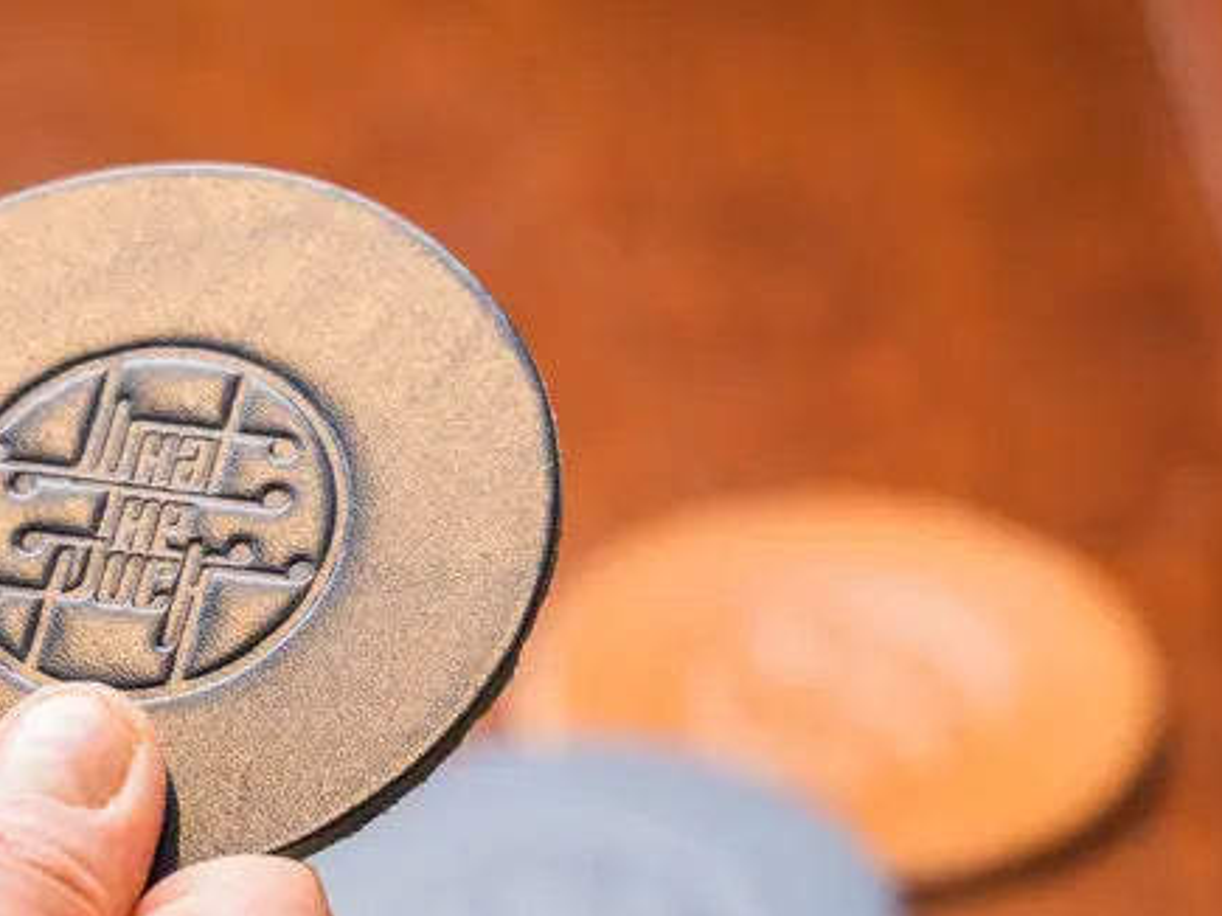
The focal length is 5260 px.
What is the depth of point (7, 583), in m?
0.552
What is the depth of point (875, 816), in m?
0.799
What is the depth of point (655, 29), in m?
1.049
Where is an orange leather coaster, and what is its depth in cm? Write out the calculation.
Position in the image: (863, 670)
Edges: (554, 602), (1155, 726)
Apparent size = sqrt((1155 - 554)^2 + (726 - 602)^2) = 614 px
Physical size ≈ 9.7 cm
Depth = focal length * physical size / apparent size = 5260 * 9.7 / 614 = 83.1 cm
